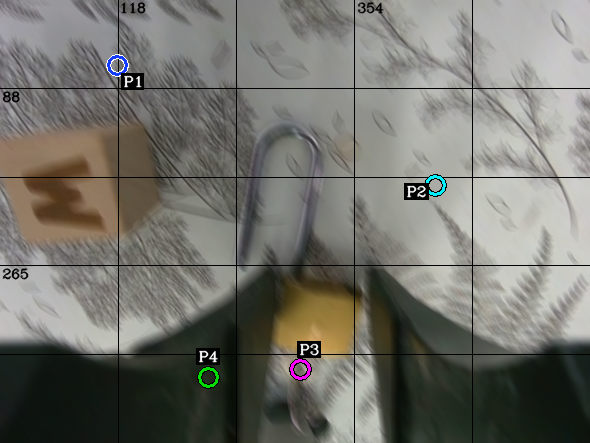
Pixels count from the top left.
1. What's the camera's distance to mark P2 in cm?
13.8
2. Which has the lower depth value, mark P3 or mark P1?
mark P1
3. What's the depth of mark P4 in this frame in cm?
6.3
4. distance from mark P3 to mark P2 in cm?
9.2
